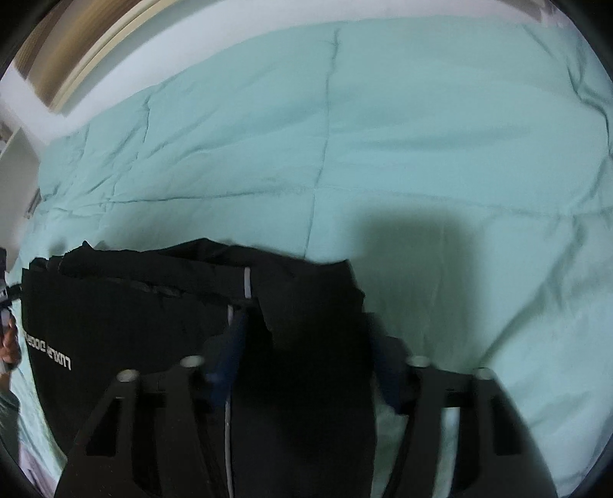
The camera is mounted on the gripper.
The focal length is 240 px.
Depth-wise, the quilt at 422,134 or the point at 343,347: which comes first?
point at 343,347
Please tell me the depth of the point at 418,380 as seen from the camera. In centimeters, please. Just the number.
6.5
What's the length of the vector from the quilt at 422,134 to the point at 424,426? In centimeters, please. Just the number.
19.5
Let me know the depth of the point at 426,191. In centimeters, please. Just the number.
15.0
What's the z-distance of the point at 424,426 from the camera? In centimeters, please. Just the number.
4.5
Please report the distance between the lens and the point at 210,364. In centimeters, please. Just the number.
7.2
